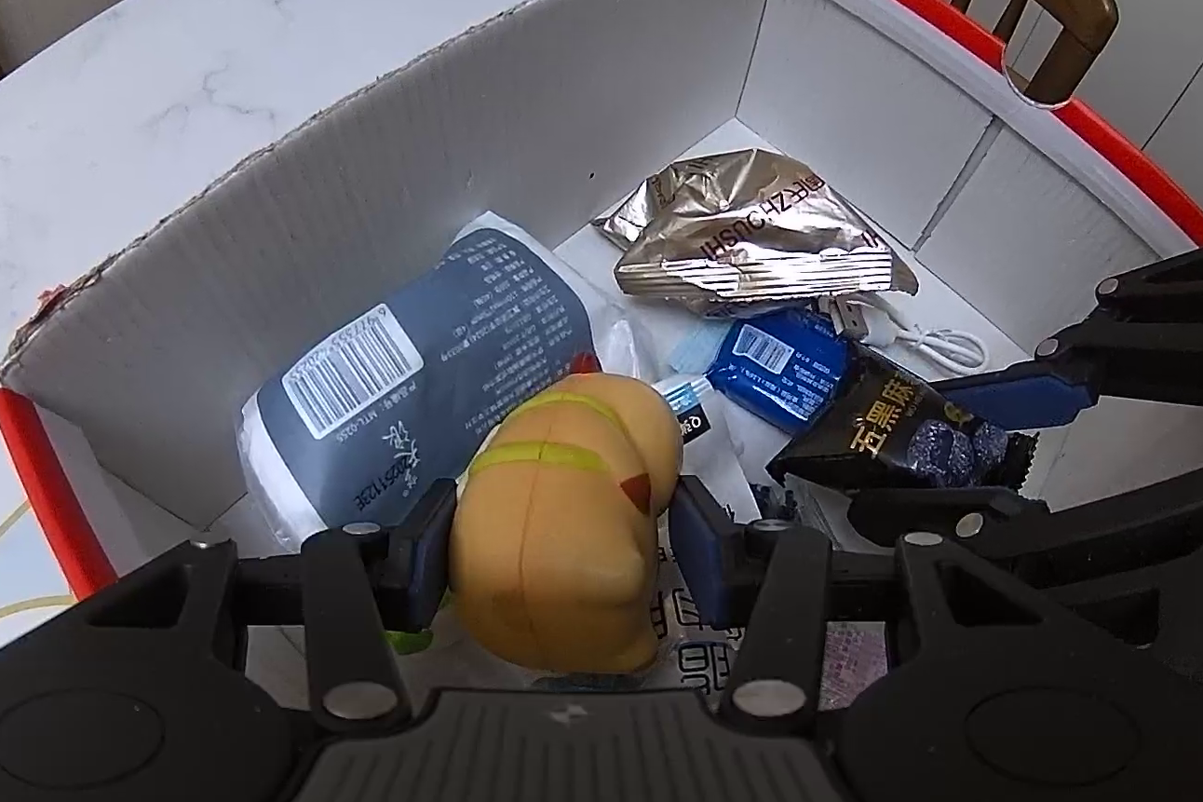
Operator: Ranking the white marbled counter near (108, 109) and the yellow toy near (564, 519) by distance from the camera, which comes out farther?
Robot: The white marbled counter
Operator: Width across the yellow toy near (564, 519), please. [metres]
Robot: 0.038 m
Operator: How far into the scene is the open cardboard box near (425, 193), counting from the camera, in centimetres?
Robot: 18.5 cm
